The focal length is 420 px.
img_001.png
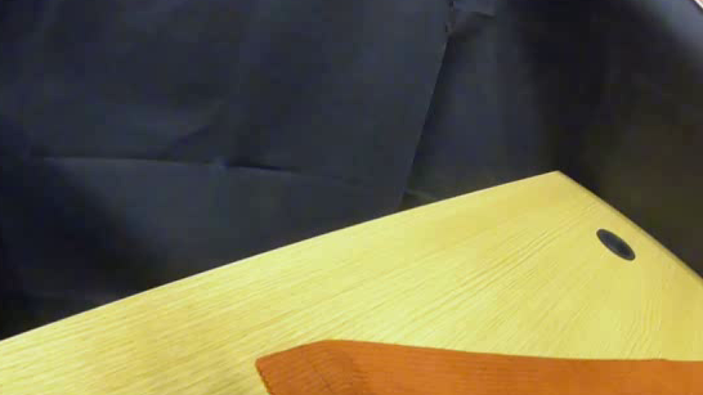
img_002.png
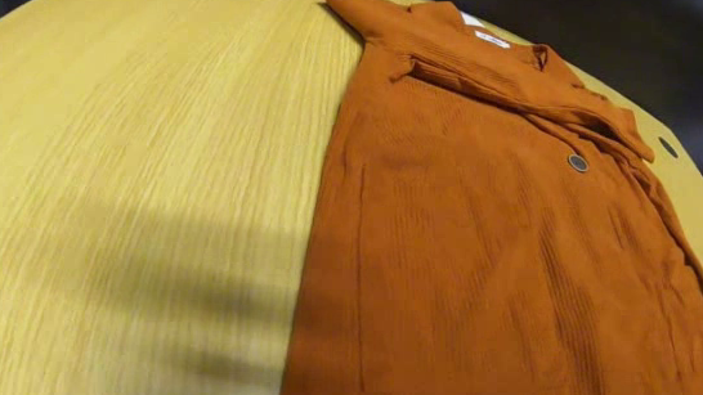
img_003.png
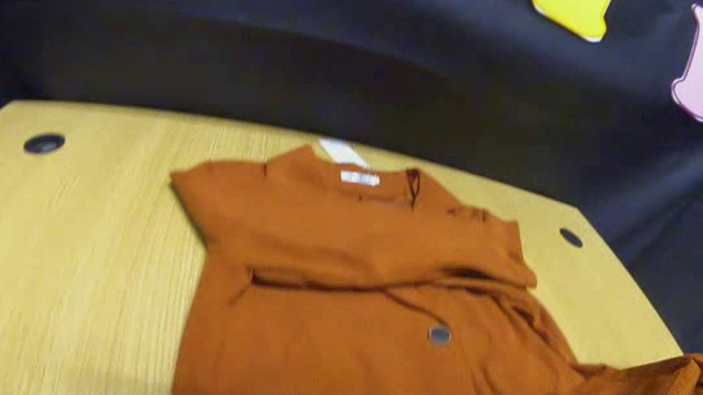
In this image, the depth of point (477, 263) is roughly 428 millimetres.
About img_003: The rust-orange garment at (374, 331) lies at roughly 330 millimetres from the camera.
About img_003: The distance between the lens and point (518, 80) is 575 millimetres.
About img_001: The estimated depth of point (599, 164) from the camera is 501 millimetres.
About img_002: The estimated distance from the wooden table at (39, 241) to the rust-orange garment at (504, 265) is 248 millimetres.
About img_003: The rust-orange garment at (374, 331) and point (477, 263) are 161 millimetres apart.
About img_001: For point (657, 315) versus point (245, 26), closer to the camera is point (657, 315).
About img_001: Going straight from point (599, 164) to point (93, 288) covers 796 millimetres.
